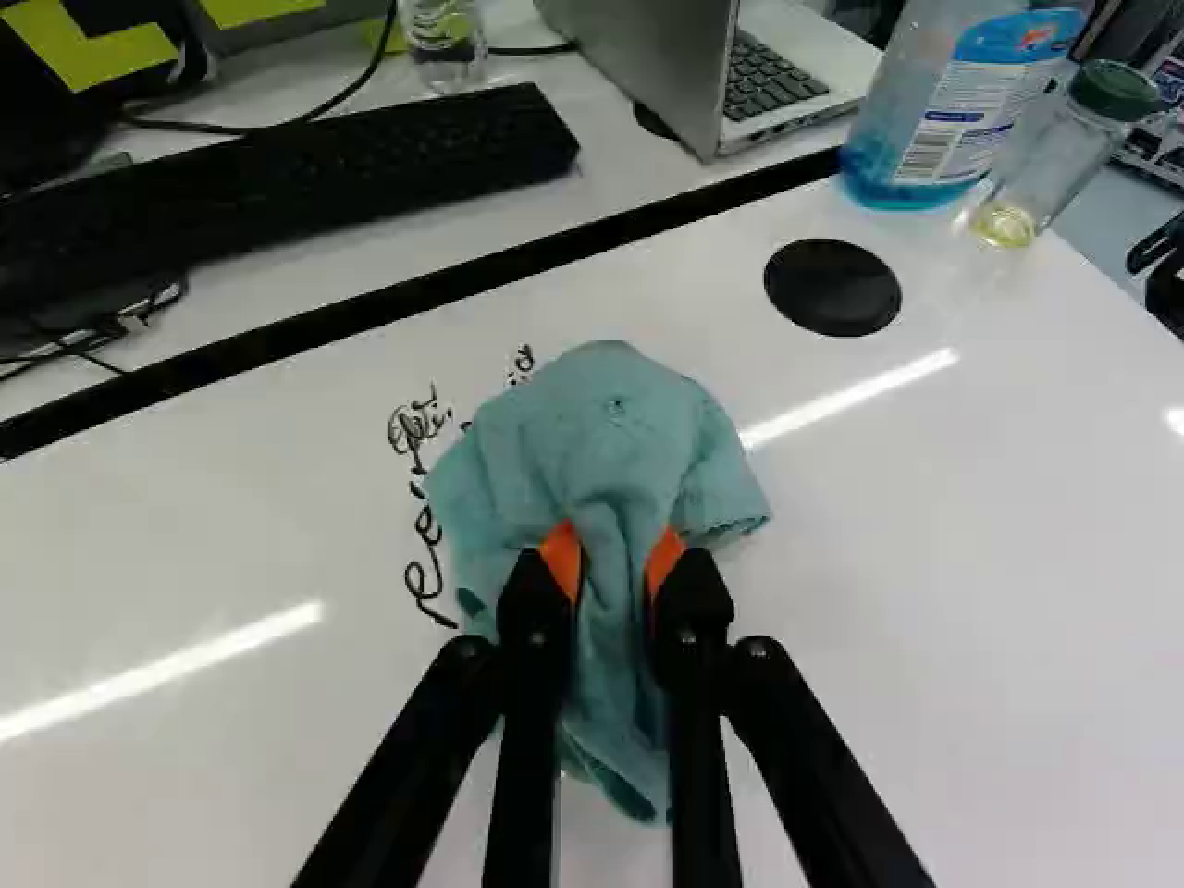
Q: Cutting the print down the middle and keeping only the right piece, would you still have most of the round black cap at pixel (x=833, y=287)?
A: yes
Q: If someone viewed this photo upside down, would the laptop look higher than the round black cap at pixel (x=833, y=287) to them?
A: no
